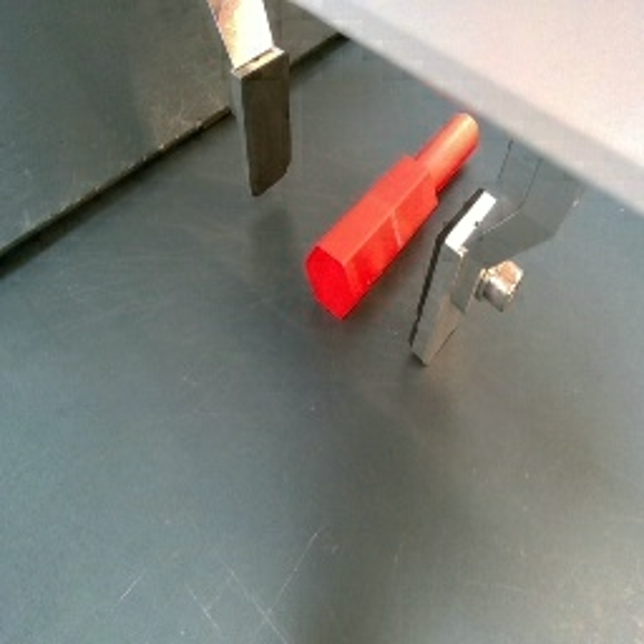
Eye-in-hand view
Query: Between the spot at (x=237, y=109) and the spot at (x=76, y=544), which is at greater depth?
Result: The spot at (x=237, y=109) sits farther back.
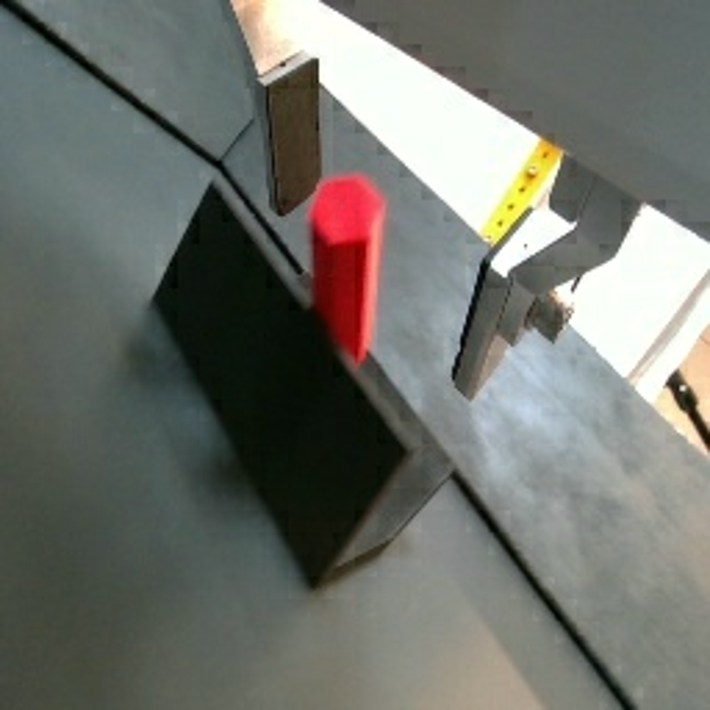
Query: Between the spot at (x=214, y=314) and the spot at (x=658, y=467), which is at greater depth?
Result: The spot at (x=658, y=467) sits farther back.
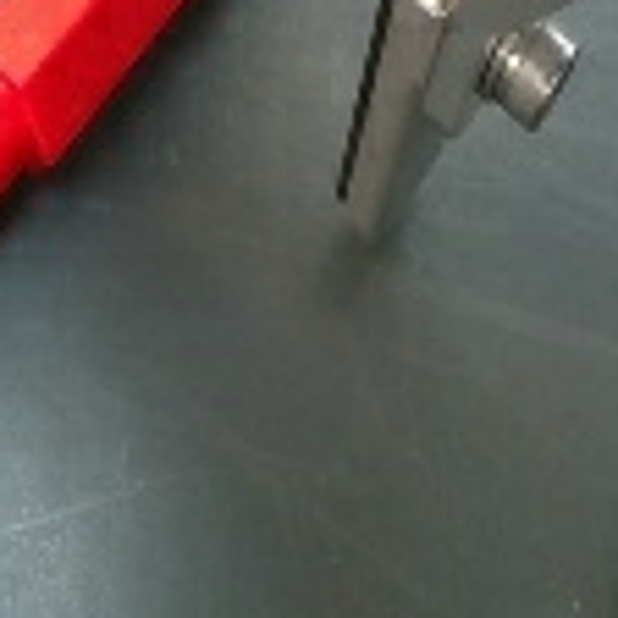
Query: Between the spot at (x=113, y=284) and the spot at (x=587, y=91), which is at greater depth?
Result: The spot at (x=587, y=91) sits farther back.
